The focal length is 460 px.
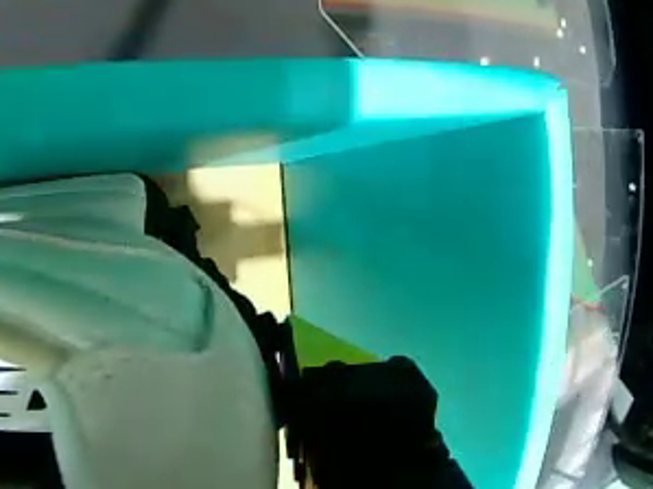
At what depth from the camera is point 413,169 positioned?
117 millimetres

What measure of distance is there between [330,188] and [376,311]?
45 millimetres

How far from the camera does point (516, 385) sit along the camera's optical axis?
96mm

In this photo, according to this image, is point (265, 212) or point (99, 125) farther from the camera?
point (265, 212)

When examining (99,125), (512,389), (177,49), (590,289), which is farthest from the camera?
(590,289)

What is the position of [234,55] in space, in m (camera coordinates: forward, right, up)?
(0.182, -0.039, 0.080)

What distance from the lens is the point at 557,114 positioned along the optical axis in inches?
3.06

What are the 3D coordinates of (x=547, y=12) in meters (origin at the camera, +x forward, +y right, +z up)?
(0.274, 0.164, 0.155)

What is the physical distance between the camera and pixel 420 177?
4.53 inches

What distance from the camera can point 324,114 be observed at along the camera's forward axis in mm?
57

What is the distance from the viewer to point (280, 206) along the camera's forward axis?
0.659ft

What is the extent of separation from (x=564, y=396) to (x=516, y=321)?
13.45 inches

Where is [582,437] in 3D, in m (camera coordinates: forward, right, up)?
(0.409, 0.272, -0.218)

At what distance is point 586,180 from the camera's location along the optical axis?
31.8 centimetres

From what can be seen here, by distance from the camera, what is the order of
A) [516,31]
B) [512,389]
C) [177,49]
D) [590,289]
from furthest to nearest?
[590,289]
[516,31]
[177,49]
[512,389]

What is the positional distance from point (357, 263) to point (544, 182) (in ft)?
0.258

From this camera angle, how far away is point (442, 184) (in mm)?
108

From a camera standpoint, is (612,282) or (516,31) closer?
(516,31)

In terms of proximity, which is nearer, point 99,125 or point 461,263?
point 99,125

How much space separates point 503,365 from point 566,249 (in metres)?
0.031

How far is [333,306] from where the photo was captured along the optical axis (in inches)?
6.83

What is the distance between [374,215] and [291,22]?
0.109m

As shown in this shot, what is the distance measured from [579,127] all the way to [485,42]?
0.389ft
